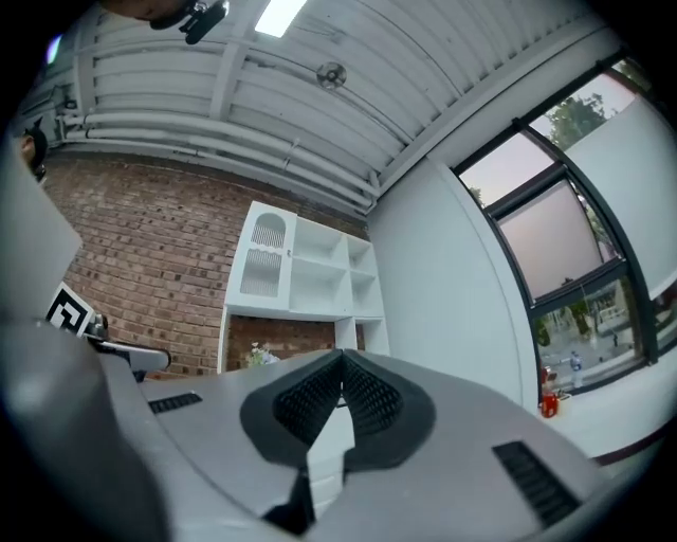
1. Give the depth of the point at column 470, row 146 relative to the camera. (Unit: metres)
1.104 metres.
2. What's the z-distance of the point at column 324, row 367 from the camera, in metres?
0.084 metres.
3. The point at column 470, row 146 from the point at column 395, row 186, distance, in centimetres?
93.8 centimetres.
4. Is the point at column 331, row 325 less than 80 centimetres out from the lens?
No.
